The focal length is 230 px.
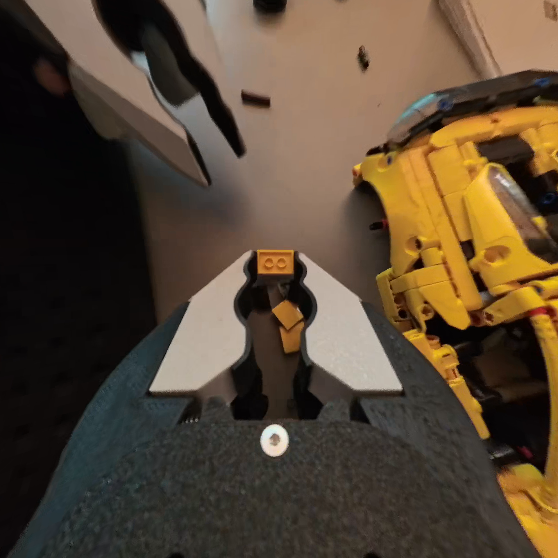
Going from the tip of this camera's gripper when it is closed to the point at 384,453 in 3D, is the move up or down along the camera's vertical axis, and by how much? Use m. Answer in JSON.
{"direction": "down", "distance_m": 0.051}

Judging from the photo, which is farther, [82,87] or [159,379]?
[82,87]

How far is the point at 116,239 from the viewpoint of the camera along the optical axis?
0.153m

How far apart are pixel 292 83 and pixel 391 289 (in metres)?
0.182

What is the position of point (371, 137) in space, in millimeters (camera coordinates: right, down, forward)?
(71, -108, 178)

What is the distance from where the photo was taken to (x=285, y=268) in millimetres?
150

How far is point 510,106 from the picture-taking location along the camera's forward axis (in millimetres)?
122

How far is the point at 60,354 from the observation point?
13.7cm

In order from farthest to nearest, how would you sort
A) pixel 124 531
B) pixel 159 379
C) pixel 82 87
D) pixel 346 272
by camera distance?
pixel 346 272 → pixel 82 87 → pixel 159 379 → pixel 124 531

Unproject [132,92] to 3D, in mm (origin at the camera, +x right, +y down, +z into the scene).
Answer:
(-62, -79, 100)

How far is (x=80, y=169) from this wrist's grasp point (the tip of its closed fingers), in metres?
0.149

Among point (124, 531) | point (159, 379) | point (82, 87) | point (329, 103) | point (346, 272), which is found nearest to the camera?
point (124, 531)

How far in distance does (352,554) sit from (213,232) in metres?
0.164

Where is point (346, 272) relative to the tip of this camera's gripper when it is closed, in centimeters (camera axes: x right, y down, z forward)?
(4.6, 1.1, 0.6)

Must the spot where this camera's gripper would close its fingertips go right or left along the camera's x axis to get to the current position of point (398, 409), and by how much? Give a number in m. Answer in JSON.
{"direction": "right", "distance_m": 0.031}

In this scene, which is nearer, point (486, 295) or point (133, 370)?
point (133, 370)

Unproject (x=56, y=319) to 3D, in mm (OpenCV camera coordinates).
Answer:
(-134, 24, 141)

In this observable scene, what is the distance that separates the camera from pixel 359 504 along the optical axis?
0.041m

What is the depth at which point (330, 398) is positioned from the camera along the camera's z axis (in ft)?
0.225

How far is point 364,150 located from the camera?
0.176 m

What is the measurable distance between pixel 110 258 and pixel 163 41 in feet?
0.407

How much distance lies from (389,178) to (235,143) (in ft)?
0.295

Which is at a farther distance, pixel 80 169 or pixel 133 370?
pixel 80 169

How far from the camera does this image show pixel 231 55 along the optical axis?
199 millimetres

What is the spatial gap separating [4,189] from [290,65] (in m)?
0.231

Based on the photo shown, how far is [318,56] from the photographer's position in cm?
19.4

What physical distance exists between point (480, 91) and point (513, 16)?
0.501 ft
